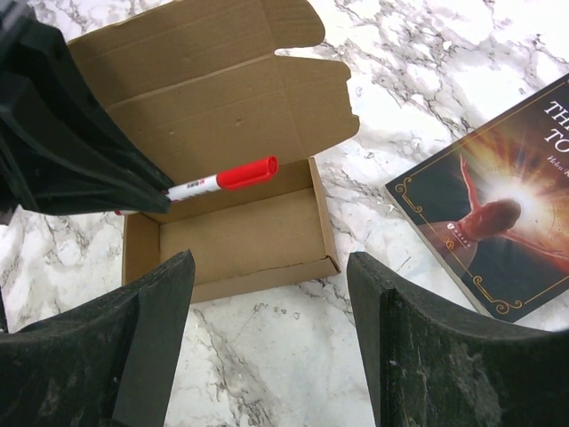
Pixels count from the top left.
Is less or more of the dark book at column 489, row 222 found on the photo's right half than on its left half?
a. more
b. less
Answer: a
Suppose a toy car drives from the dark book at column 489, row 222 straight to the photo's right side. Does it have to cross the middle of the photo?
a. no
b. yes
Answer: a
